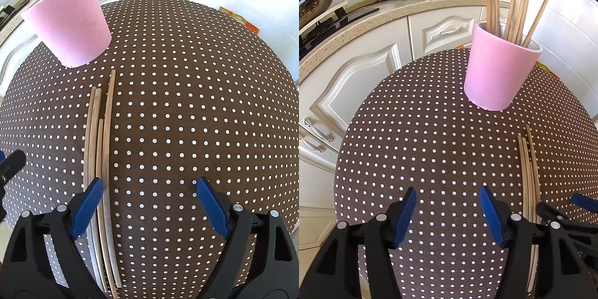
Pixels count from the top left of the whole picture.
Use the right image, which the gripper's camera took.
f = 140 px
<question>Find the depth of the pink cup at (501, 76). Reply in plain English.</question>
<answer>The camera is separated from the pink cup at (501, 76) by 5.4 inches.</answer>
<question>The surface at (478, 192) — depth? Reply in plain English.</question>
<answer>Relative to the camera, the surface at (478, 192) sits at a depth of 6.3 inches.</answer>
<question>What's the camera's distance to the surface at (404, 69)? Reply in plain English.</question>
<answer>The surface at (404, 69) has a depth from the camera of 8.9 inches.</answer>
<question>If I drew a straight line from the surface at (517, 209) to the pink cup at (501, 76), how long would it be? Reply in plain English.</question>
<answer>As the crow flies, the surface at (517, 209) to the pink cup at (501, 76) is 6.4 inches.</answer>
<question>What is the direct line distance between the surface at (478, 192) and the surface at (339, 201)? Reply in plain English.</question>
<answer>The estimated distance from the surface at (339, 201) to the surface at (478, 192) is 7.3 inches.</answer>
